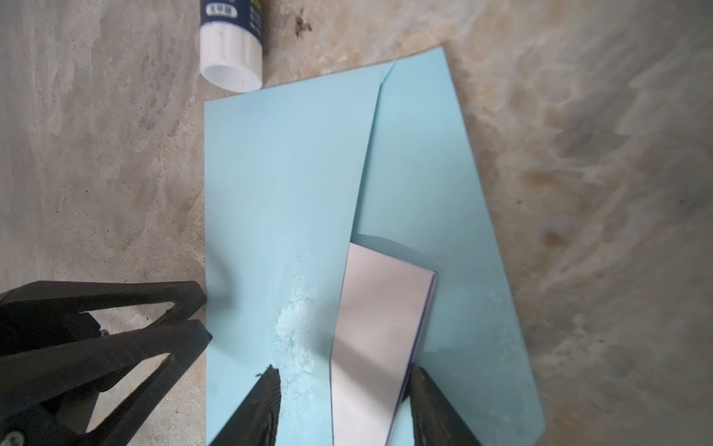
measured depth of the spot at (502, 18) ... 76 millimetres
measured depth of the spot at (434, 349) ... 90 millimetres
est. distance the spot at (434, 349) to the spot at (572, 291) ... 45 millimetres
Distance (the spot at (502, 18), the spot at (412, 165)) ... 47 millimetres
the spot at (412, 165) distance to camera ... 90 millimetres
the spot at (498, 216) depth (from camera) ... 81 millimetres
